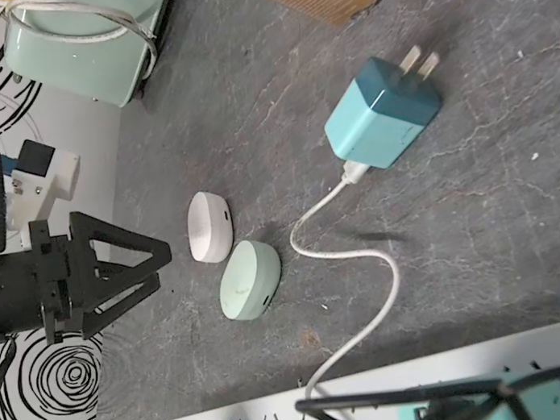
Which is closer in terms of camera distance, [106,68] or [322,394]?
[322,394]

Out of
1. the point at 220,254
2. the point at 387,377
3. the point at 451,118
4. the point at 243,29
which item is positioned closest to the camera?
the point at 387,377

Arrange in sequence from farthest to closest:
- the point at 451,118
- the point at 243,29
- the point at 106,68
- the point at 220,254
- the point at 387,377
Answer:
the point at 106,68
the point at 243,29
the point at 220,254
the point at 451,118
the point at 387,377

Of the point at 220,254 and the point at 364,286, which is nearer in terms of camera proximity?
the point at 364,286

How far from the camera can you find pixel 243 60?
0.54 m

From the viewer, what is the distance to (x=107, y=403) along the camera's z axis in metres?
0.65

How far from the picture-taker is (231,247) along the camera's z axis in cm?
46.6

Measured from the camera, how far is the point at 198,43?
626 millimetres

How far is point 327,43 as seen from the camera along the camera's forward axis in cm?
41.5

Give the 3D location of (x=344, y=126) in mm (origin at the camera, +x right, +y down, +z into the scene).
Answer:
(35, -41, 307)

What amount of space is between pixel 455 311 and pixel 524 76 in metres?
0.11

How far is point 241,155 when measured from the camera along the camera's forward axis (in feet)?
1.66

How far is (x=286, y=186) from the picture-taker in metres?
0.43

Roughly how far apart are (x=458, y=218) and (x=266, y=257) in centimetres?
14.8

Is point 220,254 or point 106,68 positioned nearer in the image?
point 220,254

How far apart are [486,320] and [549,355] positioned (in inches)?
2.07

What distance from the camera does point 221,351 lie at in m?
0.42

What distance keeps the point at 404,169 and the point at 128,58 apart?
49.1 centimetres

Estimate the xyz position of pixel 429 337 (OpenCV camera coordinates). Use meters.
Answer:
(0.076, 0.062, 0.277)

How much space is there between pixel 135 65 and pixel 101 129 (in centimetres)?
17.5

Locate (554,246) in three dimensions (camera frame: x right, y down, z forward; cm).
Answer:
(12.2, 1.6, 24.8)

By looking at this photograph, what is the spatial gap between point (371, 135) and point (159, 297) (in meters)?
0.32

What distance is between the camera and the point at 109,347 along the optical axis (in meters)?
0.67
